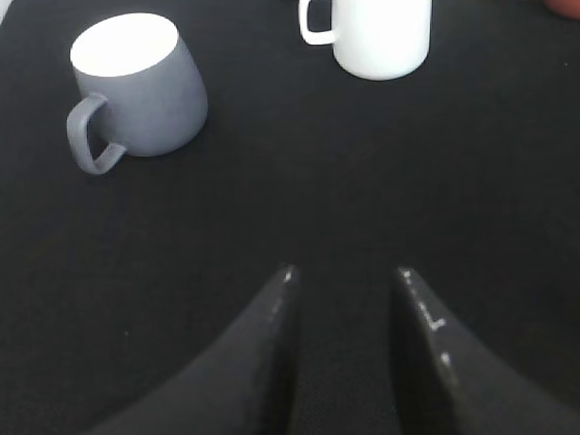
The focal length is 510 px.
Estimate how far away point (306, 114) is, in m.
0.430
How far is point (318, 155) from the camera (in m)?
0.395
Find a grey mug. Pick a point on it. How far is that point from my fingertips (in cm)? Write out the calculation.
Where the fingertips would meet: at (341, 303), depth ≈ 12.0 cm
Grey mug: at (133, 88), depth ≈ 35.5 cm
Forward = object depth - fingertip depth = 35.5 - 12.0 = 23.5 cm
Right of the fingertips ≈ -14.0 cm
Down from the fingertips ≈ -8.8 cm
Total distance = √(forward² + right² + down²) = √(23.5² + (-14.0)² + (-8.8)²) = 28.7 cm
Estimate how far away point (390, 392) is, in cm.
27.4
